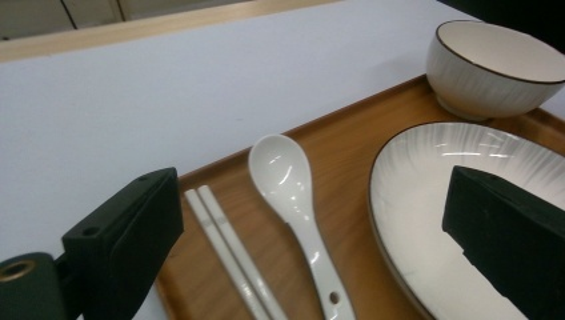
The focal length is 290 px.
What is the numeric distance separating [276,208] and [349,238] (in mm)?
52

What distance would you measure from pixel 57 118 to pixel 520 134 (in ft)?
1.405

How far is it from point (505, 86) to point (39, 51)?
0.487m

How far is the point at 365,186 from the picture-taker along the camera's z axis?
221mm

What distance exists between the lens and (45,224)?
0.180m

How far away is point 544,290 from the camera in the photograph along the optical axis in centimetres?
6.3

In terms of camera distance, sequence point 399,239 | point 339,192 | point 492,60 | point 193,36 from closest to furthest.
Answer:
point 399,239 → point 339,192 → point 492,60 → point 193,36

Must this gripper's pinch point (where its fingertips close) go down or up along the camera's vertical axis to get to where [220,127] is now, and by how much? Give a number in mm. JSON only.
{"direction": "up", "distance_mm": 36}

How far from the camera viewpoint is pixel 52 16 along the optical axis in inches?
44.28

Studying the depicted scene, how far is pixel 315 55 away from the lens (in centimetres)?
35.4

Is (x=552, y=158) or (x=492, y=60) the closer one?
(x=552, y=158)

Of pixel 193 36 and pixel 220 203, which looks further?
pixel 193 36

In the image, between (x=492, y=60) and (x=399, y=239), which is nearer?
(x=399, y=239)

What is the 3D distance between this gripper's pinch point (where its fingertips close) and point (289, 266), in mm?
83

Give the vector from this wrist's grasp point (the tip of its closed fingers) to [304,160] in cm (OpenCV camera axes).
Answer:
(0.6, -0.7, 9.9)

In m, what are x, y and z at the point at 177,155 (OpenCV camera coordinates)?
(-0.083, -0.004, 0.228)

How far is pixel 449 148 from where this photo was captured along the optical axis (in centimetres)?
23.5

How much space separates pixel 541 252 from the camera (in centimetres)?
6.3

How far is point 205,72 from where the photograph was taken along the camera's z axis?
12.02 inches

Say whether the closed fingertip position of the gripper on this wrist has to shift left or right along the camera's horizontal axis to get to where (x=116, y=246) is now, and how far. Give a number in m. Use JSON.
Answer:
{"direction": "left", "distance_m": 0.044}

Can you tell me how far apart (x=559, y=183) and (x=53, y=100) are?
1.366ft

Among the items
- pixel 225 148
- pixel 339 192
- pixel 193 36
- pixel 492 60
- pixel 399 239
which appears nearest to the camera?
pixel 399 239

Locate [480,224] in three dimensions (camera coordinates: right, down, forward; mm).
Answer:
(55, 18, 79)

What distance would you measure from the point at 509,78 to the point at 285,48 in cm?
23.1

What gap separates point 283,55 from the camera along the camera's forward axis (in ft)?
1.134

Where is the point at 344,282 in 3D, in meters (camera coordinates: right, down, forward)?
(0.037, 0.072, 0.171)

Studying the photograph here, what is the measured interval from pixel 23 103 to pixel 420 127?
0.333 meters
